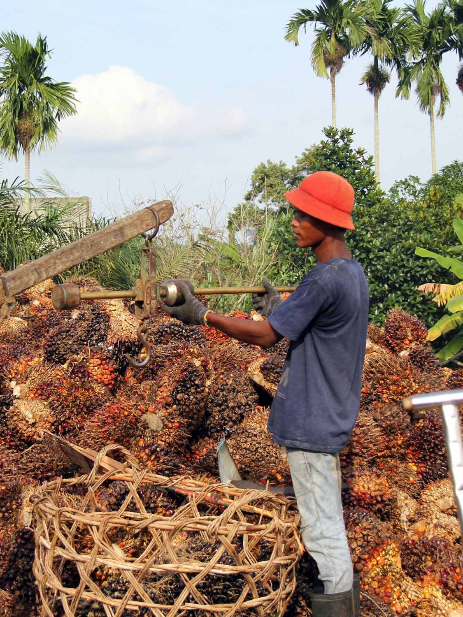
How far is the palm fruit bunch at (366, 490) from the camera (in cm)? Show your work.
Endpoints: (343, 480), (396, 502)
Real size ≈ 31.0 cm
Size in the image = √((396 − 343)² + (502 − 480)²) = 57 px
Focal length ≈ 720 px
Depth = focal length × real size / size in the image = 720 × 31.0 / 57 = 391.6 cm
